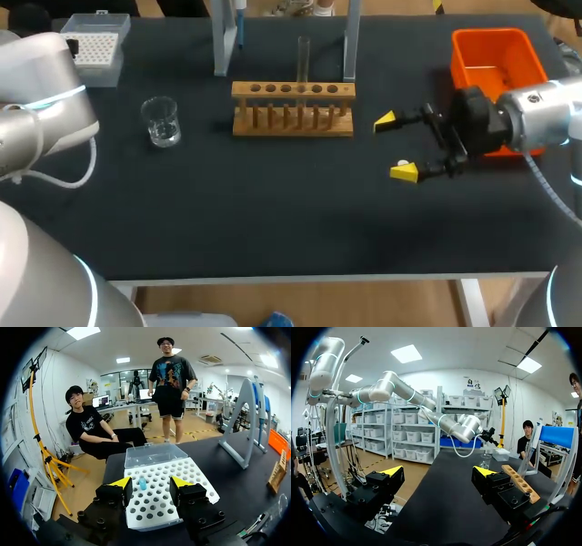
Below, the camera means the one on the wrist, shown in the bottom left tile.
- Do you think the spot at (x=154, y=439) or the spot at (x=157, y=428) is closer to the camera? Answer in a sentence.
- I'd say the spot at (x=154, y=439).
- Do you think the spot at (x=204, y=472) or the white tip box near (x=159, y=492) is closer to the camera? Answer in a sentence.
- I'd say the white tip box near (x=159, y=492).
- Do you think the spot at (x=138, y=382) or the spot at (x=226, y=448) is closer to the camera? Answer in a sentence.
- I'd say the spot at (x=226, y=448).
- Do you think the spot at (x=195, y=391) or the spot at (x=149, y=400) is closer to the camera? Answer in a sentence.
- I'd say the spot at (x=149, y=400).
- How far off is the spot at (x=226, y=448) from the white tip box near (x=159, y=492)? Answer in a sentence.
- That's roughly 0.32 m.
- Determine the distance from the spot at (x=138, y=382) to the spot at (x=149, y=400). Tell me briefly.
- Around 1.39 m, point to point.
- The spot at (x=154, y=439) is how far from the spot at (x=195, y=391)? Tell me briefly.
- Straight line: 3.87 m.
